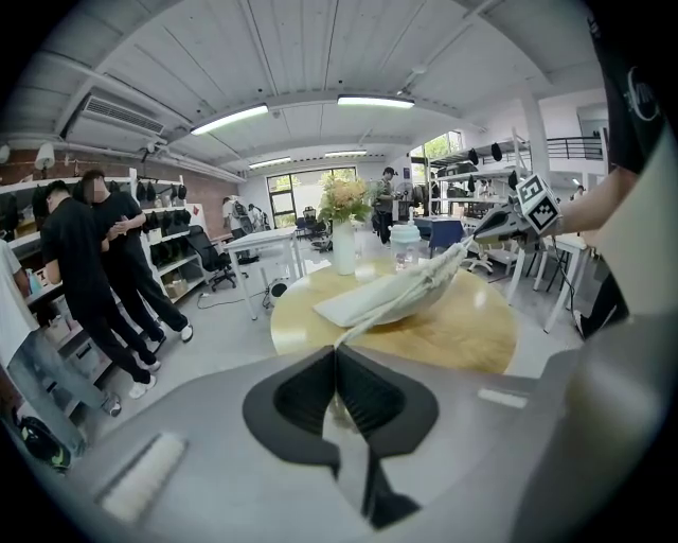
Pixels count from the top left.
How far is it from point 212,192 over to point 301,229? (Unit: m) Tell me briefly. They're about 3.20 m apart.
From the camera's point of view, is point 371,340 more than 0.2 m away? True or false? true
What depth would a depth sensor at the camera report for point 289,351? (Unit: m) Tell me briefly. 0.26 m.
Report the depth value at point 262,129. (Unit: m) Tell me briefly. 2.69 m, roughly.
Point 301,229 and point 212,192: which one is nearer to the camera? Tell me briefly. It looks like point 212,192 is nearer.
Depth estimate for point 202,277, please. (Unit: m) Tell me briefly. Approximately 2.51 m.
Guess how far point 272,199 is from the lens. (Unit: m) Tell me briefly. 5.36 m, roughly.
